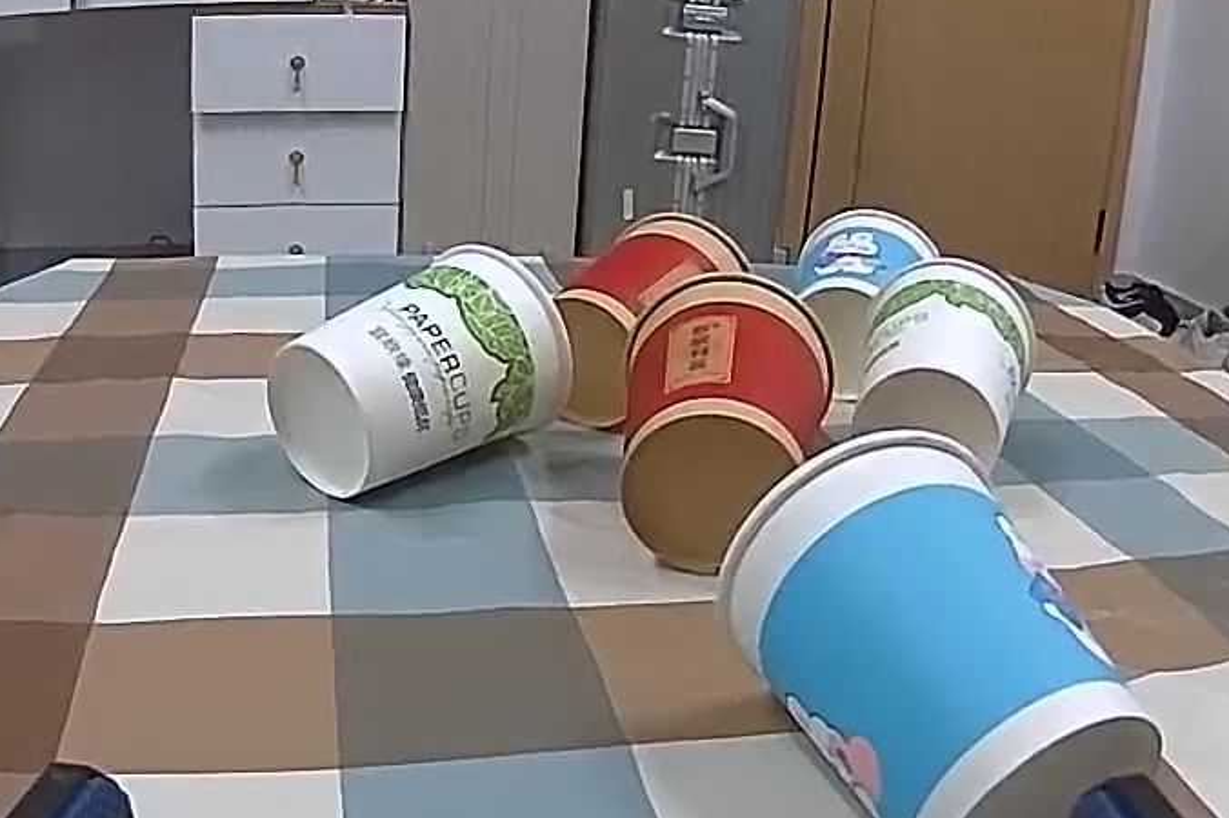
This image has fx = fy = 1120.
Would turning the camera right swing it away from or toward the blue cup @ column 882, row 595?
=> Toward.
Which way should the blue cup @ column 882, row 595 slide to reach the nearer side edge of the photo, right or left?
=> Right.
